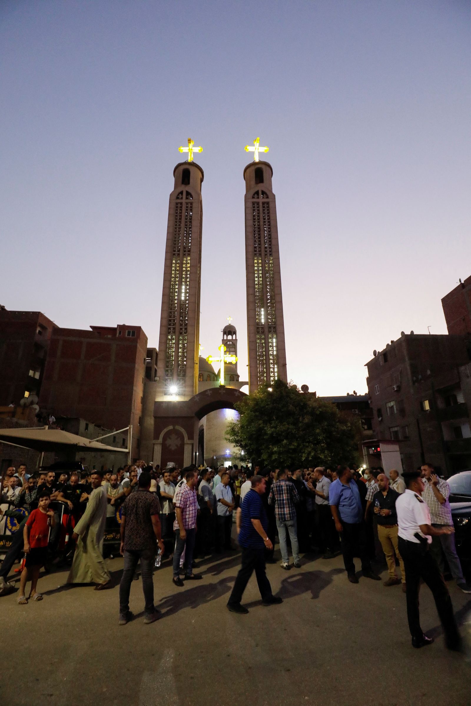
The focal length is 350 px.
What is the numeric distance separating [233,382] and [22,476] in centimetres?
5969

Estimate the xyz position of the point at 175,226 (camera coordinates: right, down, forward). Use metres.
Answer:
(-10.98, -22.94, 63.03)

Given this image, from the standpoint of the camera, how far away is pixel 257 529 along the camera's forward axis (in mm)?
5105

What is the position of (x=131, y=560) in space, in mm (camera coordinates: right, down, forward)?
(-1477, 2943, 4930)

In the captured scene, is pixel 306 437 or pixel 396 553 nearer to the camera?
pixel 396 553

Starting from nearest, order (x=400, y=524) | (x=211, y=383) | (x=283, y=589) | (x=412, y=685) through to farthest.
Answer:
(x=412, y=685), (x=400, y=524), (x=283, y=589), (x=211, y=383)

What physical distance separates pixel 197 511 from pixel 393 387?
124 feet

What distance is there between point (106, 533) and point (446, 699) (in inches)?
294

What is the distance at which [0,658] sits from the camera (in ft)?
12.7

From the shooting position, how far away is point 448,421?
32.6 metres

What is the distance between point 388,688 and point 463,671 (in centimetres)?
86

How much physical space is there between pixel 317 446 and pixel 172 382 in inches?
1290

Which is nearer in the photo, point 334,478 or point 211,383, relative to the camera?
point 334,478

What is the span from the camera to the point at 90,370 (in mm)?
42031

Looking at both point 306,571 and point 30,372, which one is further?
point 30,372

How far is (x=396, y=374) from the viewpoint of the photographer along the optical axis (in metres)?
40.5

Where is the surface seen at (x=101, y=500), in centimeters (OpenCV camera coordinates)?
(-264, 292, 685)

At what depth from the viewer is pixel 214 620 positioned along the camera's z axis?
4789 mm

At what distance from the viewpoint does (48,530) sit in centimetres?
605

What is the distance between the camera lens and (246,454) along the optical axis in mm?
26391

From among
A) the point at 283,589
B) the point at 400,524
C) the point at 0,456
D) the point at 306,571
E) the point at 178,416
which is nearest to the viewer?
the point at 400,524

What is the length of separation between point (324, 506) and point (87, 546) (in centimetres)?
545

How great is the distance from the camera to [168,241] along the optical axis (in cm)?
6116
